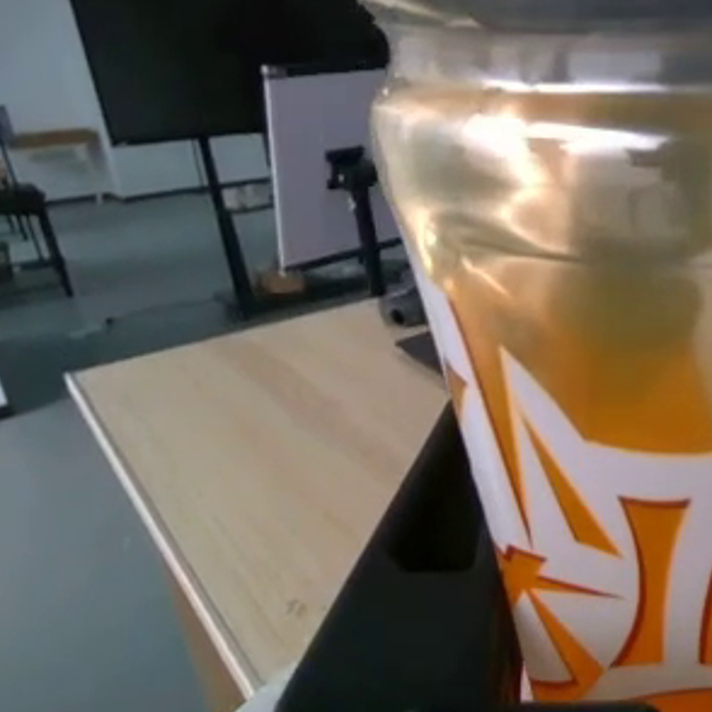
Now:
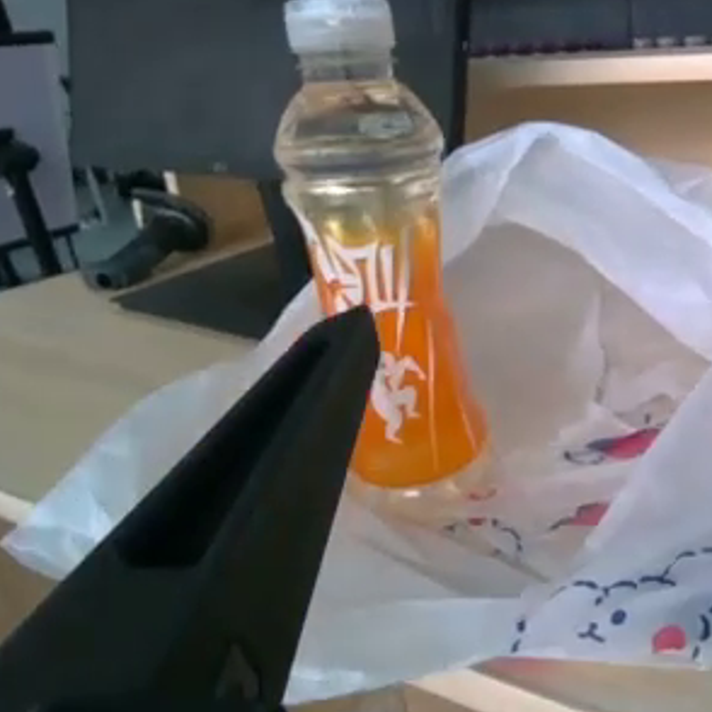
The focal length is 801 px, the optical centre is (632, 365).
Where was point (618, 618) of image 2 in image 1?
out of view
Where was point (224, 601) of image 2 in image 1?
on the gripper
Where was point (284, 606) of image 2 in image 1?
on the gripper
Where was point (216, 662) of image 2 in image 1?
on the gripper
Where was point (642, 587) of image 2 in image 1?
out of view
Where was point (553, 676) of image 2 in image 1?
out of view
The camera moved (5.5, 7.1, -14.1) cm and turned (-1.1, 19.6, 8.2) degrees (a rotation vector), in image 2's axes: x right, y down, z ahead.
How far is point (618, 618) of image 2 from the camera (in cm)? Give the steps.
In image 1: out of view, so can't triangulate
Depth ~ 27.3 cm
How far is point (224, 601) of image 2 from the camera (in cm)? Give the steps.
In image 1: it moves with the camera, so can't triangulate
Depth ~ 7.3 cm
